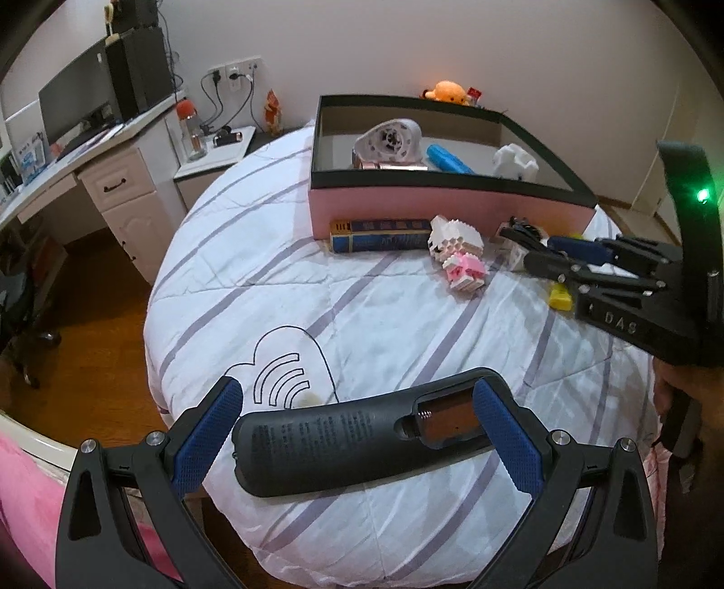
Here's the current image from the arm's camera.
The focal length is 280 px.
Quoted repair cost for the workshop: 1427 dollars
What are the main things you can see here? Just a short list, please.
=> Remote control, pink box, blue carton, striped quilt, desk, monitor, grippers
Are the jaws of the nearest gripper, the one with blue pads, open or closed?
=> The gripper's jaws are wide open.
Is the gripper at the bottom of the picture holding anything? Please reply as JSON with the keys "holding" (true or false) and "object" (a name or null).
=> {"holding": false, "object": null}
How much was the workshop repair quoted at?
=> 1427 dollars
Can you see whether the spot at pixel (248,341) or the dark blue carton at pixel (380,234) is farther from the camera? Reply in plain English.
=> the dark blue carton at pixel (380,234)
